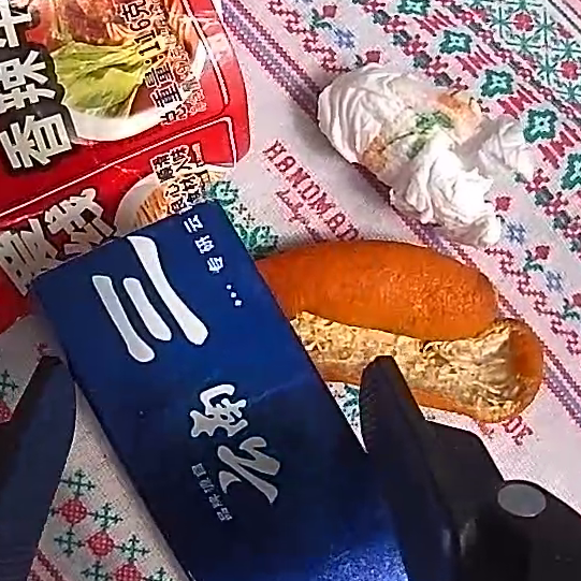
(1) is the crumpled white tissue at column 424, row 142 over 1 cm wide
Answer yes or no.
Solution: yes
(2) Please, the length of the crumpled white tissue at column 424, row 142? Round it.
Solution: around 5 cm
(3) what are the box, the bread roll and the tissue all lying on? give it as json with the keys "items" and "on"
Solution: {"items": ["box", "bread roll", "tissue"], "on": "patterned cloth"}
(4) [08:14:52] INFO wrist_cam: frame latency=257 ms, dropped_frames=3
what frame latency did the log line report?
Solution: 257 ms
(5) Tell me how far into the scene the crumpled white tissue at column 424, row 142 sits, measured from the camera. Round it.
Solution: around 16 cm
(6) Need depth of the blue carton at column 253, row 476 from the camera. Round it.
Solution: around 10 cm
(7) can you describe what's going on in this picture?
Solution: a dark gripper is reaching over a patterned cloth, with its jaws on either side of a blue box with silvery-white chinese characters. around it are a red food package, a crumpled white tissue with some coloured marks, and an orange-brown bread roll with a pale, shredded-looking filling.
